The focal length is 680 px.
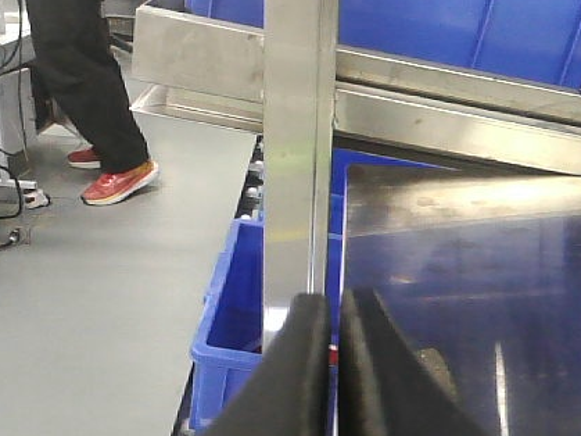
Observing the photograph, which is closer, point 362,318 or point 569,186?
point 362,318

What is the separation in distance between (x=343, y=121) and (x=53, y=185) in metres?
2.189

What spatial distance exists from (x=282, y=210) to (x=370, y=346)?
1.825 feet

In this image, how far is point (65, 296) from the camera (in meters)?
1.961

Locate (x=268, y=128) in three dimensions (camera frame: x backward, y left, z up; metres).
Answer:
(-0.618, 0.020, 0.081)

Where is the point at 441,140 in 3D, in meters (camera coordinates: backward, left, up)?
(-0.630, -0.142, 0.072)

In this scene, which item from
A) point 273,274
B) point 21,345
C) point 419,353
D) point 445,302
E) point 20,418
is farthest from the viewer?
point 21,345

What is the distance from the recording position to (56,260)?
6.988ft

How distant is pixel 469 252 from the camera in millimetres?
492

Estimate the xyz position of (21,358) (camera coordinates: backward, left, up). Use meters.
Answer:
(-1.725, 0.642, -0.334)

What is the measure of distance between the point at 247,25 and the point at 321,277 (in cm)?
26.8

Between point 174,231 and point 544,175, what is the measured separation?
1789mm

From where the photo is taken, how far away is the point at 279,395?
86mm

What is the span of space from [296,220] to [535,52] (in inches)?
12.70

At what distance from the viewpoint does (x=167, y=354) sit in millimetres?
1744

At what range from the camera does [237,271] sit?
105.8 cm

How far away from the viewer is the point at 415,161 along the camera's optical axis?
0.645 metres

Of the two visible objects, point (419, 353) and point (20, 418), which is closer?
point (419, 353)

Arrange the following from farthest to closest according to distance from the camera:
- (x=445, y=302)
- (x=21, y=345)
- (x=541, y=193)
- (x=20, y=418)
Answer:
(x=21, y=345)
(x=20, y=418)
(x=541, y=193)
(x=445, y=302)

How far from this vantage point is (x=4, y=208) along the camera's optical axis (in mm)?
2328

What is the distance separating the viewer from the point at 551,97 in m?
0.646

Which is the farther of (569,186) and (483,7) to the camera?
(483,7)

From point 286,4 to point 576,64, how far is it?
1.142 ft
